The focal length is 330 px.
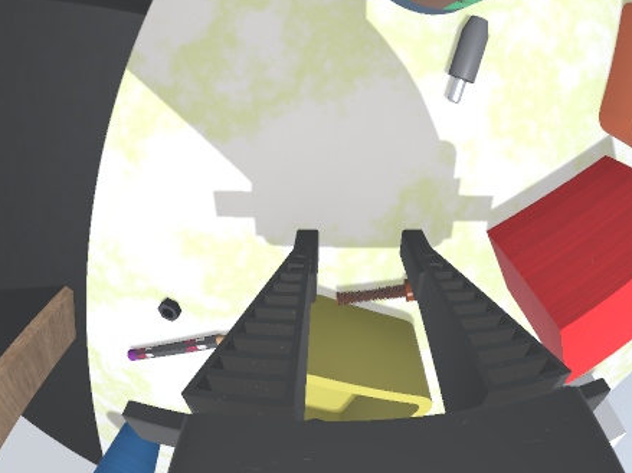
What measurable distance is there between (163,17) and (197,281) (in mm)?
141

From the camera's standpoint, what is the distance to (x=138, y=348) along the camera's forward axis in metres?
0.221

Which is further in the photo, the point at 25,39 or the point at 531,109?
the point at 25,39

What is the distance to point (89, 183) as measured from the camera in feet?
2.786

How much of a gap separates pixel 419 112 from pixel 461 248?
7.5 centimetres

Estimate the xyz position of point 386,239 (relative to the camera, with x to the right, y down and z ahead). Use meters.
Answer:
(0.035, 0.002, 0.161)

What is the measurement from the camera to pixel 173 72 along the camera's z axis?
0.126 meters

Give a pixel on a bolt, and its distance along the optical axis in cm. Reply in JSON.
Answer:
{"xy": [377, 294], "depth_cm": 16.8}

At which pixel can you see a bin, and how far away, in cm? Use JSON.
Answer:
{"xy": [363, 365], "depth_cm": 14.5}

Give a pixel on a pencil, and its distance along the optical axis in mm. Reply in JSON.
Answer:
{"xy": [176, 348], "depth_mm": 204}

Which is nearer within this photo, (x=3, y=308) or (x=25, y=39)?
(x=25, y=39)

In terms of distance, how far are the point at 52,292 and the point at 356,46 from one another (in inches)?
63.18

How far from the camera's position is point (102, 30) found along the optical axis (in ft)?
2.053

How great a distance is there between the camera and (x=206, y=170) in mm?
149

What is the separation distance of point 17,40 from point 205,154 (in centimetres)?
121.4

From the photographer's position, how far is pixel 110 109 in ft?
2.413

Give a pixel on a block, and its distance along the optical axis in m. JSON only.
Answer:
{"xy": [599, 259], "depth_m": 0.095}

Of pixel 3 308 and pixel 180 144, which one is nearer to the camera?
pixel 180 144

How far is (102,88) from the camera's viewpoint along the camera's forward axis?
0.706 meters

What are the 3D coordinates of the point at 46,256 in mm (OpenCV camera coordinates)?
(-1102, 121, 1025)

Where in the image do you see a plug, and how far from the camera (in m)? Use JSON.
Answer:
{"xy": [468, 56], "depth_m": 0.105}

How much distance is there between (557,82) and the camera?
0.373ft

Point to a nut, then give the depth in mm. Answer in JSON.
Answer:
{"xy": [167, 312], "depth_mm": 194}
